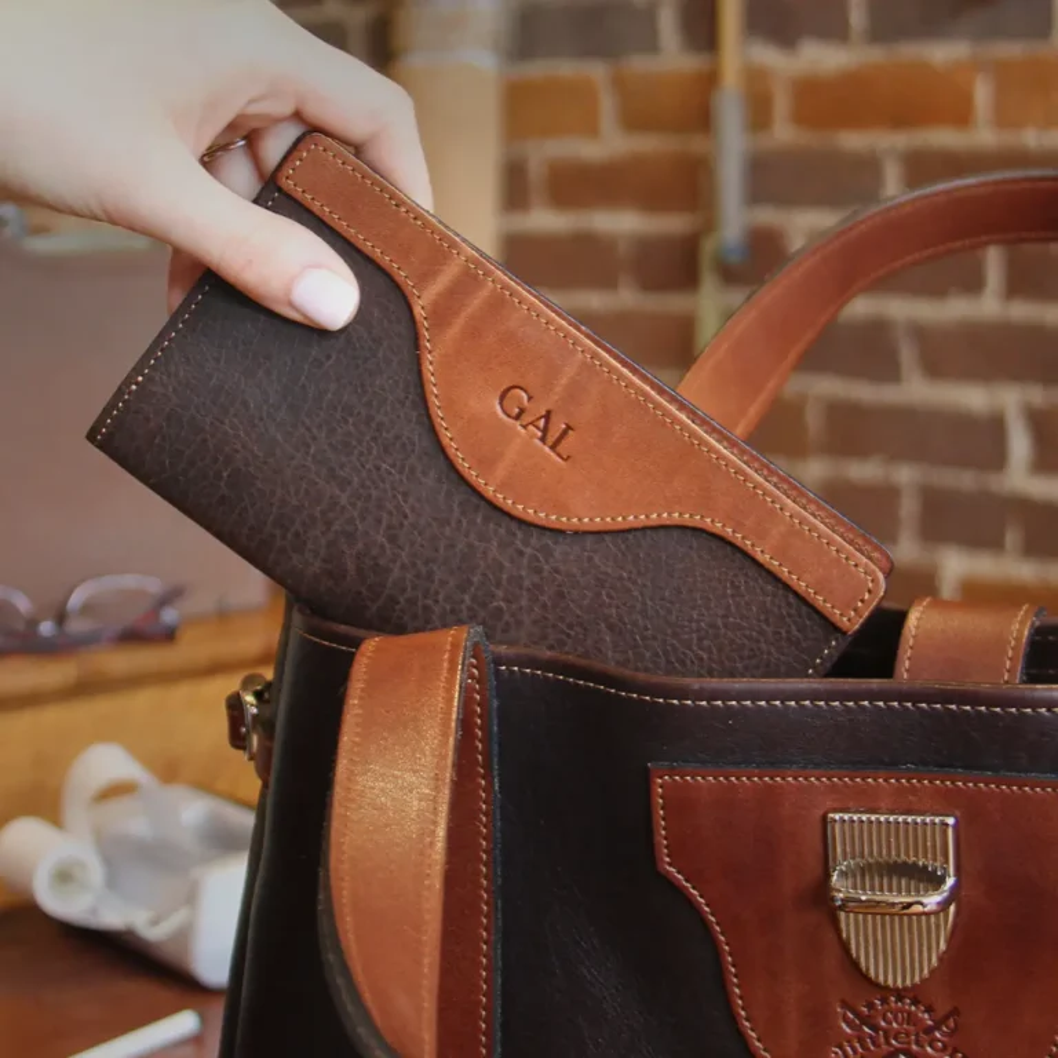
Question: Give me a length estimate for the tan leather accent panel seen at <576, 408>. I need it in mm.
Answer: Looks like 193 mm.

Question: i wonder if the silver metal clasp is wider than 77 mm
Answer: no

Question: Quick one: depth of the tan leather accent panel seen at <576, 408>, in mm?
Answer: It's roughly 505 mm from the lens.

Question: Along its longest axis, how long is the leather checkbook cover, in mm?
Answer: It's about 201 mm long.

Question: How far away from the viewer does the leather checkbook cover sit, in mm?
Answer: Roughly 503 mm.

